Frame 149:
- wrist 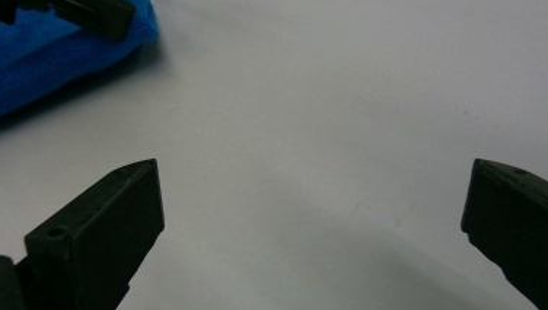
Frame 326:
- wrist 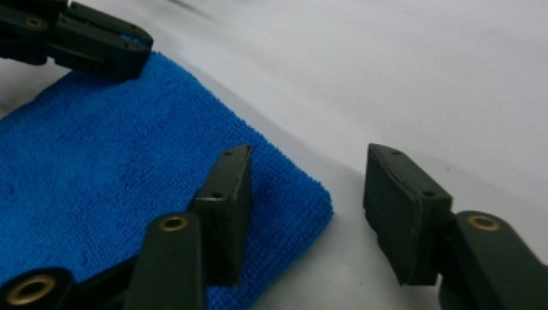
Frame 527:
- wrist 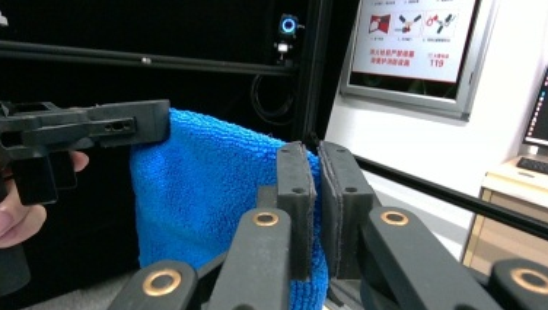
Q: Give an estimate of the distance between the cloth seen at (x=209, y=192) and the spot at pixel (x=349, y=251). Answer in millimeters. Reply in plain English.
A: They're about 99 millimeters apart.
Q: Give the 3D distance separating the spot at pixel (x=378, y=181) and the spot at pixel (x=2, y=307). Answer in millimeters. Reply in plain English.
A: That's roughly 1556 millimeters.
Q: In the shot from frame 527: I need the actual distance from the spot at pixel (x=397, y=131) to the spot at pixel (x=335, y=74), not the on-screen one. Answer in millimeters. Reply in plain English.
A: Close to 375 millimeters.
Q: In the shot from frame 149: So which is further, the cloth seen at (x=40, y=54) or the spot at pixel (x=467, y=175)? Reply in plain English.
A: I think the cloth seen at (x=40, y=54).
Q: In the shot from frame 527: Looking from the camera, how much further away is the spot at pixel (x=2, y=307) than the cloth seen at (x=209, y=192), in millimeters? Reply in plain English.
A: 983 millimeters more distance.
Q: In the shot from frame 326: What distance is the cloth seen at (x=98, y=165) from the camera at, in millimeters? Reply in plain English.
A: That's 130 millimeters.
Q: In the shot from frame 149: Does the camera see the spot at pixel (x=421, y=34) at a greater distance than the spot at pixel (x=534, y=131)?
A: yes
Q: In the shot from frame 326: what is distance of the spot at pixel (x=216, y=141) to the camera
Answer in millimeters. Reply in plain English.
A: I'd say 117 millimeters.
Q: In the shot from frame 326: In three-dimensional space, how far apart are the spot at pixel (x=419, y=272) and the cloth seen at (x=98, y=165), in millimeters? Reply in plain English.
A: They're about 121 millimeters apart.
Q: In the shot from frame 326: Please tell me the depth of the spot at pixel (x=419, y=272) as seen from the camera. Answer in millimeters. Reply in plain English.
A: I'd say 70 millimeters.
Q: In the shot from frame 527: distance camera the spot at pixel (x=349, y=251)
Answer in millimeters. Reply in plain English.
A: It's roughly 82 millimeters from the lens.
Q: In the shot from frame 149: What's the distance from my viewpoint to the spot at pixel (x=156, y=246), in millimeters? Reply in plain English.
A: Its depth is about 149 millimeters.
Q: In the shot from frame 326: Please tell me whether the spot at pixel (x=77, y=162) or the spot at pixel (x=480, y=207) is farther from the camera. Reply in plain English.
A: The spot at pixel (x=77, y=162).
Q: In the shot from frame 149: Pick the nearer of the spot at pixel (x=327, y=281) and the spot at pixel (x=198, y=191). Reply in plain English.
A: It's the spot at pixel (x=327, y=281).
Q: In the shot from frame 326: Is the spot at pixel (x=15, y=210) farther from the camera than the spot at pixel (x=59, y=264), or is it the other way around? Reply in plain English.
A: The farther one is the spot at pixel (x=15, y=210).
